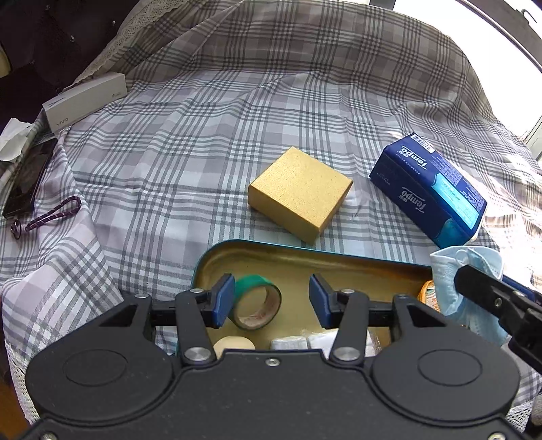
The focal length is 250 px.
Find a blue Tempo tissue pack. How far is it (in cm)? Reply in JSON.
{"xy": [430, 190], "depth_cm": 25.7}
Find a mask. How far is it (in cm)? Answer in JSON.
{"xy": [451, 281], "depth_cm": 12.2}
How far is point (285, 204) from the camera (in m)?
0.25
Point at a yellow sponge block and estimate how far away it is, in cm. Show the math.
Position in the image: (300, 193)
Endpoints: (265, 170), (333, 215)
Apparent size = sqrt((333 - 265)^2 + (215 - 170)^2) = 82 px
Real size: about 8.7 cm
Distance from the camera = focal length * real size / apparent size = 250 * 8.7 / 82 = 26.5 cm
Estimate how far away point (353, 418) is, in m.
0.04
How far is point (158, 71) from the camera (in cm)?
44.4
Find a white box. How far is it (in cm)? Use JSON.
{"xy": [85, 102], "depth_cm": 34.8}
